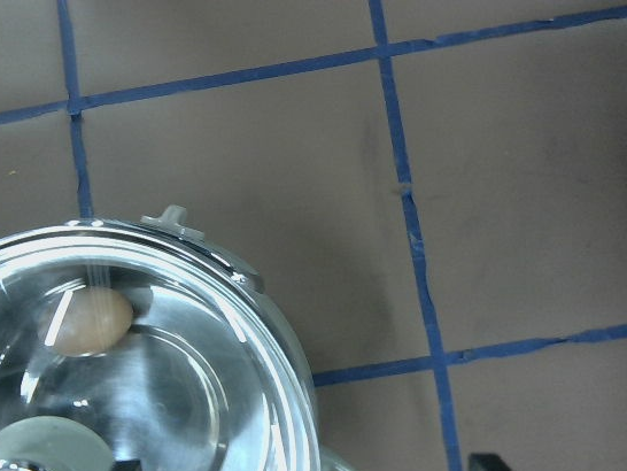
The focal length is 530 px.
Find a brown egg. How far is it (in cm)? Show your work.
Pixel: (87, 322)
Opposite edges: (40, 322), (131, 322)
Span in the image = 131 - 40 = 91 px
Actual span ≈ 5.5 cm
Distance from the camera = focal length × actual span / span in the image = 530 × 5.5 / 91 = 32.0 cm
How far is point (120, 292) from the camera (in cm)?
32.8
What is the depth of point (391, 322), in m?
0.39
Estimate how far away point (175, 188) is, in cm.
40.2
